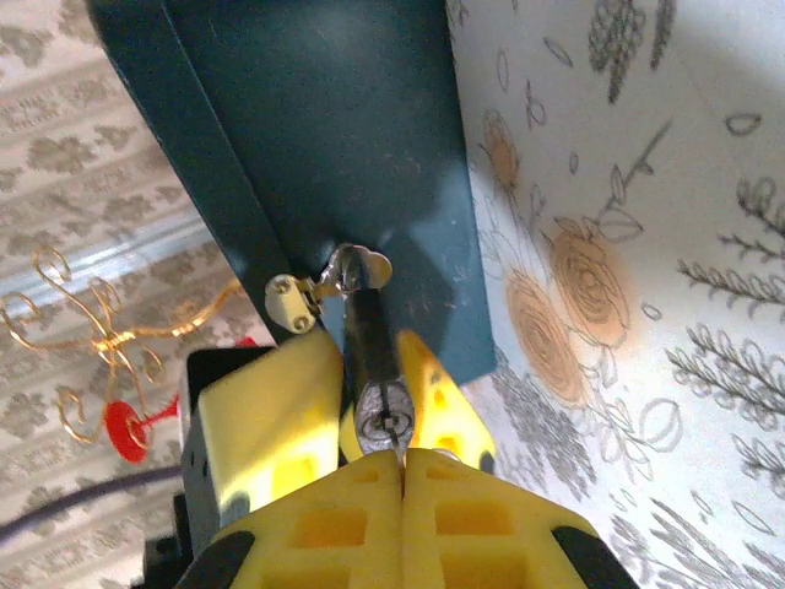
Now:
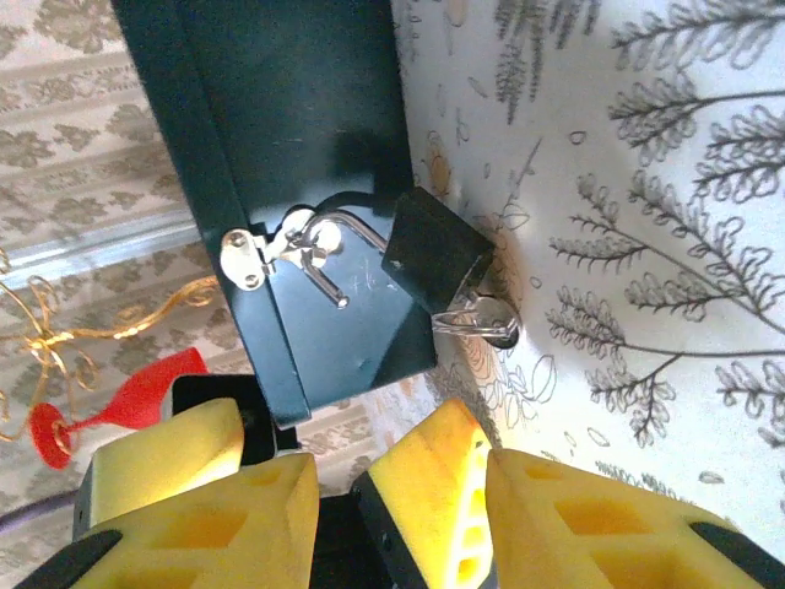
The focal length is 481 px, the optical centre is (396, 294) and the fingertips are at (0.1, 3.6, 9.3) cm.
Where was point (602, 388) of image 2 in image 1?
[766, 465]
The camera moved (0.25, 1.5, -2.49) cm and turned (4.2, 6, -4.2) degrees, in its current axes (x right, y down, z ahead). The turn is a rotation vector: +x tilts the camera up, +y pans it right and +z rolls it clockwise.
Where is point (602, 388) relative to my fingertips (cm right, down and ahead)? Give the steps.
Same point in image 1: (766, 465)
Lens distortion: small
With the camera's turn undone = (766, 465) rotated by (-4.2, -6, 4.2) degrees = (687, 516)
Shift in y = 516 - 388 = 128 px
Pixels from centre = 516 - 294 = 222 px
Depth = (focal length · move down - pixels from centre · move ahead) / shift = (481 · 1.5 - 222 · (-2.49)) / 128 = (721.5 - (-552.78)) / 128 = 1274.28 / 128 = 10.0 cm
Right of the camera = (x - centre x) · depth / focal length = (602 - 396) · 10.0 / 481 = 4.3 cm
Down from the camera = (y - centre y) · depth / focal length = (388 - 294) · 10.0 / 481 = 2.0 cm
From the fingertips = (right, down, depth) - fingertips = (4.3, 2.0, 10.0) - (0.1, 3.6, 9.3) = (4.2, -1.6, 0.7) cm
Would closing now pinch that exact spot? maybe
